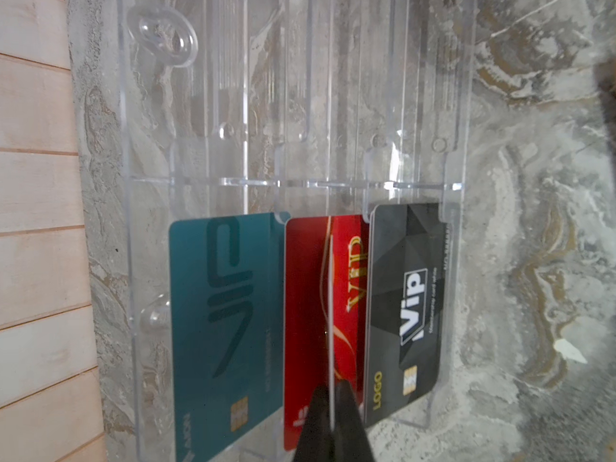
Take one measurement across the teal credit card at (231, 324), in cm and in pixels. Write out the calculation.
Real size ≈ 8.6 cm
Opposite edges: (228, 216), (235, 441)
Size in pixels = √((235 - 228)² + (441 - 216)²) = 225 px
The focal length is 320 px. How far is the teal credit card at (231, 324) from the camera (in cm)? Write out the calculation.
Depth = focal length · real size / size in pixels = 320 · 8.6 / 225 = 12.2 cm
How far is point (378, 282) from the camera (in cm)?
12.9
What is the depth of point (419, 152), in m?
0.161
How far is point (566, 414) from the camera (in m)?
0.143
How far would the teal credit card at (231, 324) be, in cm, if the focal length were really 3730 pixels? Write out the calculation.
Depth = focal length · real size / size in pixels = 3730 · 8.6 / 225 = 142.6 cm
